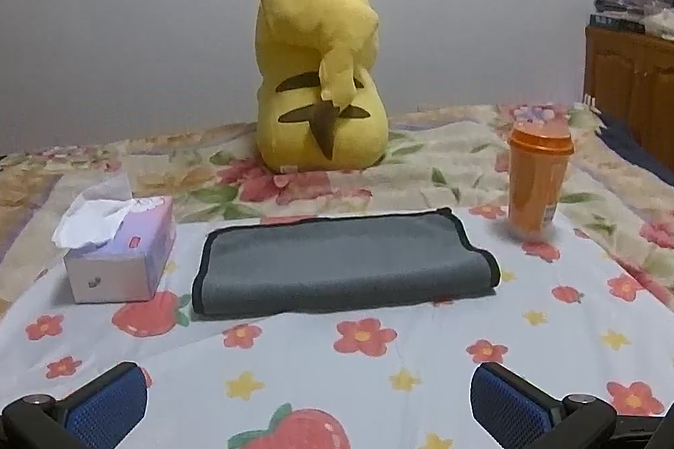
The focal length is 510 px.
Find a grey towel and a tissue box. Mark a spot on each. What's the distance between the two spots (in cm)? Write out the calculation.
Grey towel: at (342, 264), depth ≈ 51.7 cm
Tissue box: at (121, 249), depth ≈ 47.4 cm
Difference in the image plane ≈ 21.9 cm
Depth difference = 51.7 − 47.4 = 4.3 cm
Straight-line distance = √(difference in the image plane² + depth difference²) = √(21.9² + 4.3²) = 22.3 cm
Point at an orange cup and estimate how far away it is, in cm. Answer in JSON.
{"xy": [539, 178], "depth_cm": 54.1}
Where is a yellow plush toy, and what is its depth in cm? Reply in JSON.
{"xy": [318, 73], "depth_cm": 81.1}
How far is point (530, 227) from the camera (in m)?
0.57
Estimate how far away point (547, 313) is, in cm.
45.1
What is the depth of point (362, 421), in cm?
34.7
